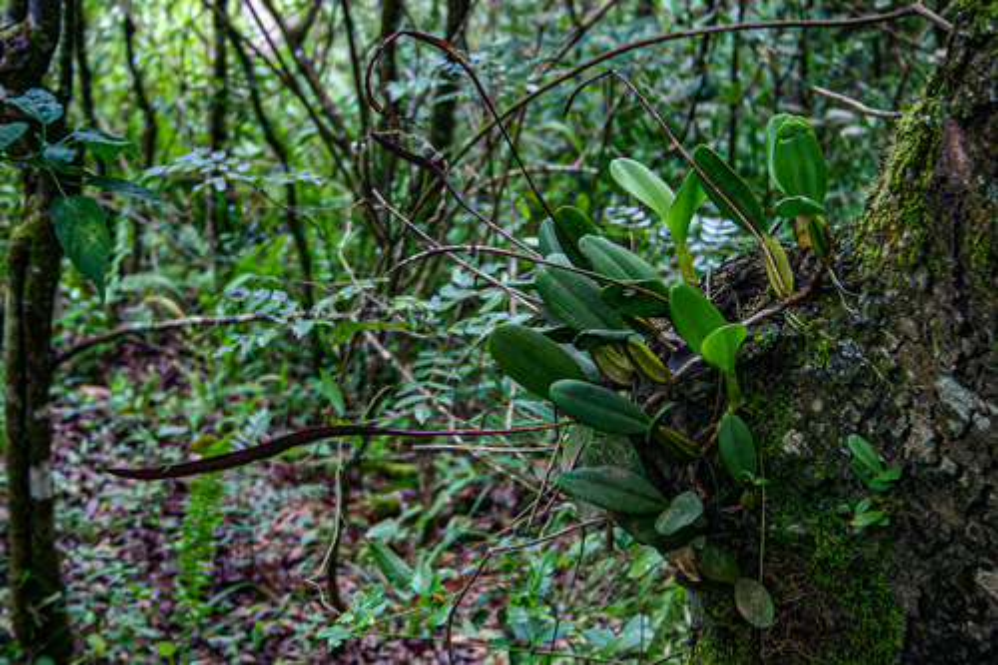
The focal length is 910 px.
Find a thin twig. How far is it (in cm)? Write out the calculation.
Position in the image: (525, 258)
Opposite edges: (400, 262), (667, 298)
Size in the image = sqrt((667 - 400)^2 + (298 - 262)^2) = 269 px
Actual size: about 22.4 cm
Distance = focal length * actual size / size in the image = 910 * 22.4 / 269 = 75.8 cm
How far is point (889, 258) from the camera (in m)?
0.640
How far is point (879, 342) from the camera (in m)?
0.637
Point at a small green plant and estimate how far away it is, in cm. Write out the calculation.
Position in the image: (871, 482)
Opposite edges: (863, 438), (871, 526)
Size in the image = sqrt((871 - 863)^2 + (526 - 438)^2) = 88 px
Actual size: about 6.0 cm
Distance = focal length * actual size / size in the image = 910 * 6.0 / 88 = 62.0 cm
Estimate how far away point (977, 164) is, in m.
0.589
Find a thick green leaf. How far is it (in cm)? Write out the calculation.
Position in the image: (82, 236)
Opposite edges: (68, 196), (102, 304)
Size in the image = sqrt((102 - 68)^2 + (304 - 196)^2) = 113 px
Actual size: about 10.9 cm
Distance = focal length * actual size / size in the image = 910 * 10.9 / 113 = 87.8 cm
